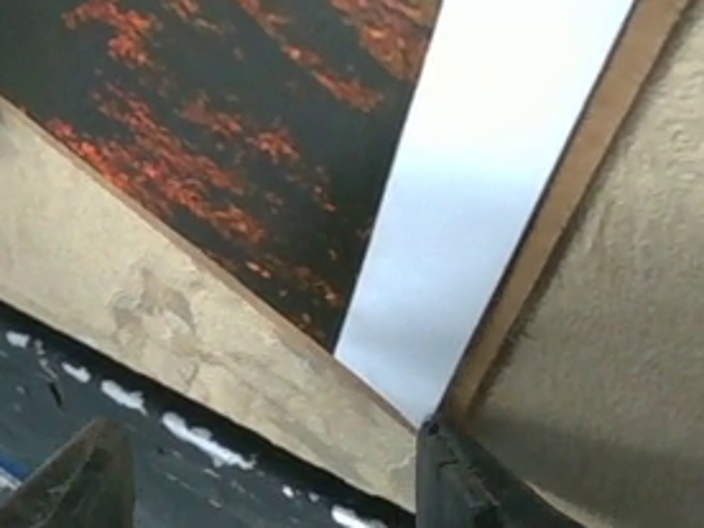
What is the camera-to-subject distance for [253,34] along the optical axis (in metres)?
0.13

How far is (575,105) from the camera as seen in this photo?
4.13 inches

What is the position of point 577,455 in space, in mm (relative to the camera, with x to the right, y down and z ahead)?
(28, 24, 138)

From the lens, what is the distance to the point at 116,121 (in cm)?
15.7

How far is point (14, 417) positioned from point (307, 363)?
5.27 inches

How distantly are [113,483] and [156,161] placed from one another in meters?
0.05

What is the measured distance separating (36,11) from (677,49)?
93mm

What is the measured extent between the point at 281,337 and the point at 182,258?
2.1 centimetres

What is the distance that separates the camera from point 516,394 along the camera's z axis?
139 millimetres

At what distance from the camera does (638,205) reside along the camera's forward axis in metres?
0.11

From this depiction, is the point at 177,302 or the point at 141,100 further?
the point at 177,302

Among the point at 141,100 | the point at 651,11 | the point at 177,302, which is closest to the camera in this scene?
the point at 651,11

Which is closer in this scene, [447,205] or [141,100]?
[447,205]

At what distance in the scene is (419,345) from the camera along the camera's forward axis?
0.14m

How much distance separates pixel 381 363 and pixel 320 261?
1.7 cm

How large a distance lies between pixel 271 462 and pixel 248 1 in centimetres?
9.5

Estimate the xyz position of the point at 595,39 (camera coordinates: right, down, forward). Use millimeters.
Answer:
(21, -19, 99)

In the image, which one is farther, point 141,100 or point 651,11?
point 141,100

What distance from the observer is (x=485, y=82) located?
11.0 centimetres

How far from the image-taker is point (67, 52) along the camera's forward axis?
6.08 inches

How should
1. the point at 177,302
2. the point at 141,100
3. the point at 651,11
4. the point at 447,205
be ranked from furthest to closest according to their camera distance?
the point at 177,302 > the point at 141,100 > the point at 447,205 > the point at 651,11

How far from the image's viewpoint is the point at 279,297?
0.16m

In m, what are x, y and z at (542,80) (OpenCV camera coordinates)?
(0.017, -0.017, 0.105)
